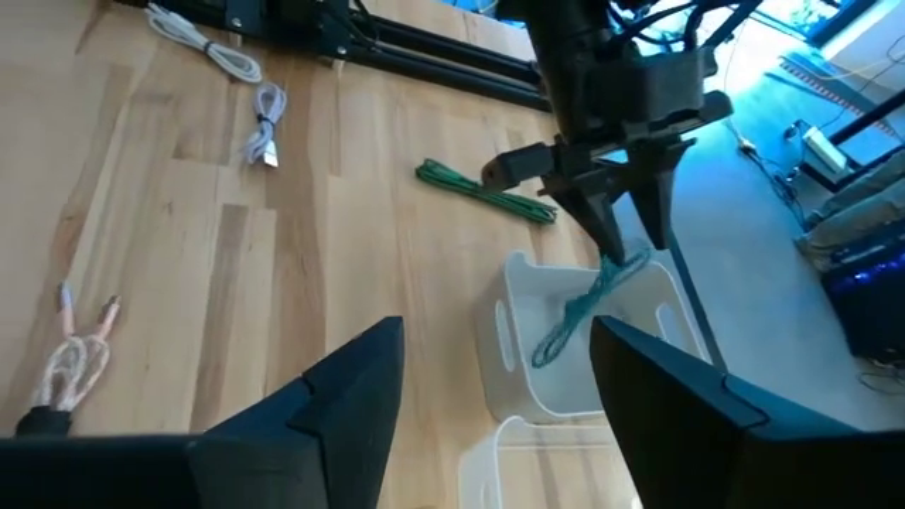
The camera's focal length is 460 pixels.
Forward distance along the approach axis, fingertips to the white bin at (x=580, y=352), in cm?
Something like 30.3 centimetres.

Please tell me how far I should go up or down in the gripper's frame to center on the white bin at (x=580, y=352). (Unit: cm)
It's 20.1 centimetres down.

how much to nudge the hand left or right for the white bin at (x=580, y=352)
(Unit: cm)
Just about 10.9 centimetres right.

